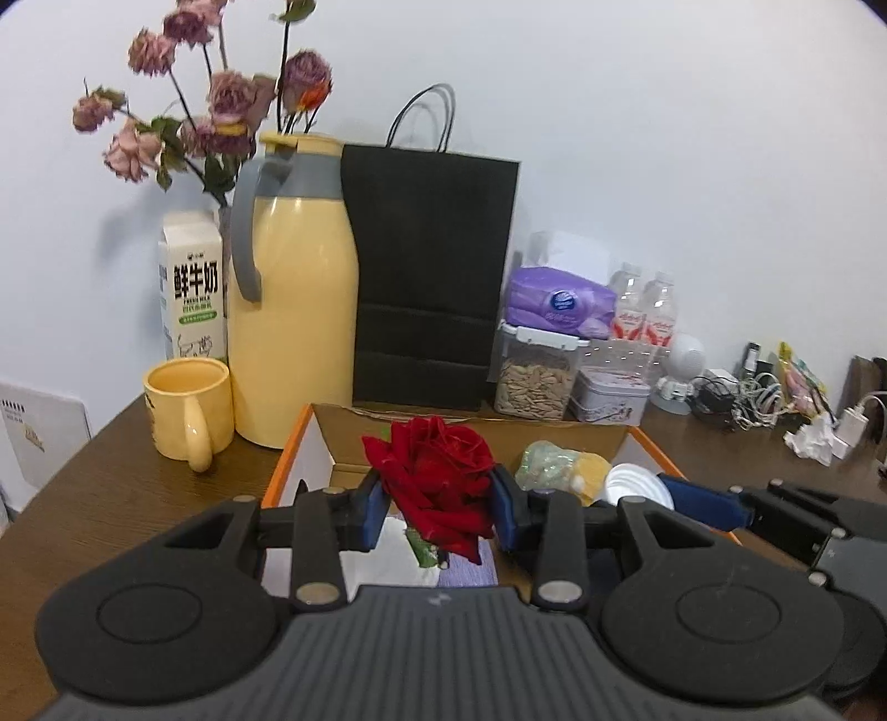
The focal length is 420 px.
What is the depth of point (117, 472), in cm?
30.7
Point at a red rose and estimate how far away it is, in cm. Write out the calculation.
Position in the image: (432, 466)
Edge pixels: (401, 511), (492, 458)
Apparent size = √((492 - 401)² + (511 - 458)²) = 105 px
Real size ≈ 3.4 cm
Depth = focal length · real size / apparent size = 420 · 3.4 / 105 = 13.6 cm
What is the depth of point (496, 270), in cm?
48.8
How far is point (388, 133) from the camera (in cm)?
51.9
